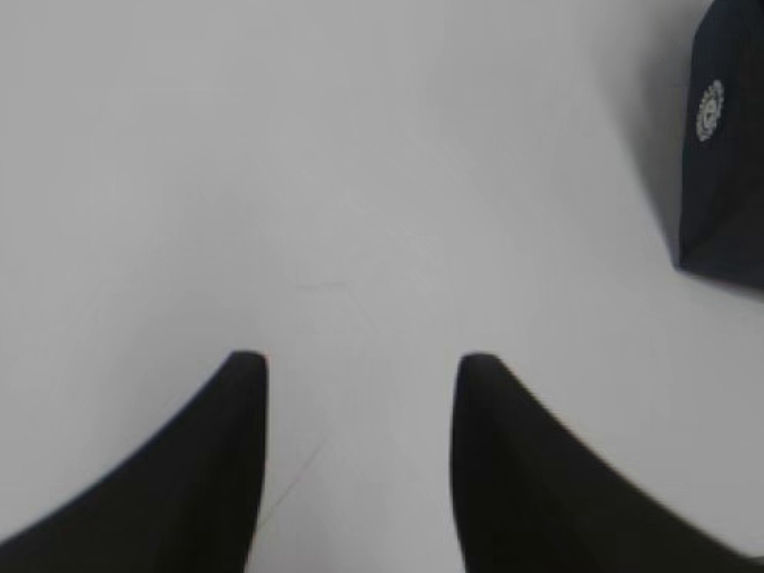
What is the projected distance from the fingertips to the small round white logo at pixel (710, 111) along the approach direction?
30.7 centimeters in the pointing direction.
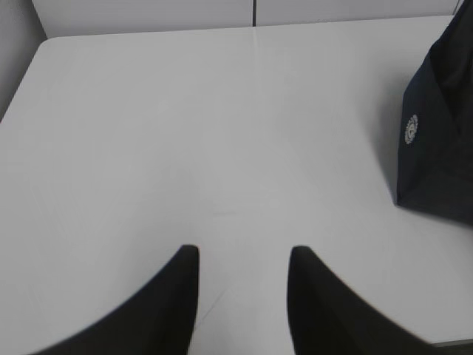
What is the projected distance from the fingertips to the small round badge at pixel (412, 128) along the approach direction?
30.9 centimeters in the pointing direction.
